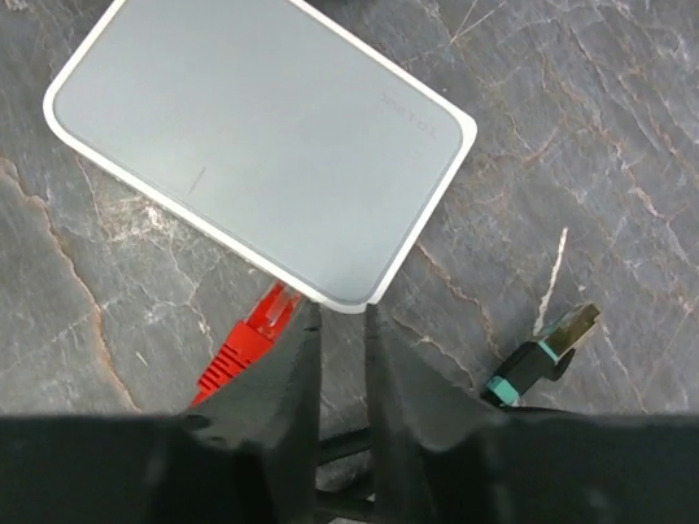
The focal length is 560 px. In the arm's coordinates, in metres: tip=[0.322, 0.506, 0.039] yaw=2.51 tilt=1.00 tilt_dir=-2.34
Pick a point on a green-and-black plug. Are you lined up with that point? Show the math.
Green-and-black plug: pixel (541, 363)
Where the gripper would land, going straight down: (331, 314)
Offset right in the image: about 0.068 m
Offset up in the image: about -0.016 m
Image right, in the arm's axes = (cos(yaw), sin(yaw)) = (cos(2.51), sin(2.51)) = (-0.807, 0.590)
Image up, in the arm's axes = (-sin(yaw), cos(yaw)) = (-0.590, -0.807)
Move = offset right * image right + offset up * image up = 0.068 * (-0.807, 0.590) + (-0.016) * (-0.590, -0.807) = (-0.045, 0.053) m
Goal = tip + move = (0.322, 0.506) + (-0.045, 0.053) = (0.277, 0.559) m
Distance to move = sqrt((-0.045)^2 + 0.053^2) = 0.070 m
Lined up (within 0.02 m)? 0.070 >= 0.02, so no
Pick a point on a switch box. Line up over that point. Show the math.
Switch box: pixel (256, 119)
Where the gripper would land, going straight down: (331, 314)
Offset right in the image: about -0.023 m
Offset up in the image: about 0.055 m
Image right, in the arm's axes = (cos(yaw), sin(yaw)) = (cos(2.51), sin(2.51)) = (-0.807, 0.590)
Image up, in the arm's axes = (-sin(yaw), cos(yaw)) = (-0.590, -0.807)
Move = offset right * image right + offset up * image up = -0.023 * (-0.807, 0.590) + 0.055 * (-0.590, -0.807) = (-0.014, -0.058) m
Goal = tip + move = (0.322, 0.506) + (-0.014, -0.058) = (0.308, 0.448) m
Distance to move = sqrt((-0.014)^2 + (-0.058)^2) = 0.060 m
Lined up already (within 0.02 m)? 0.060 >= 0.02, so no
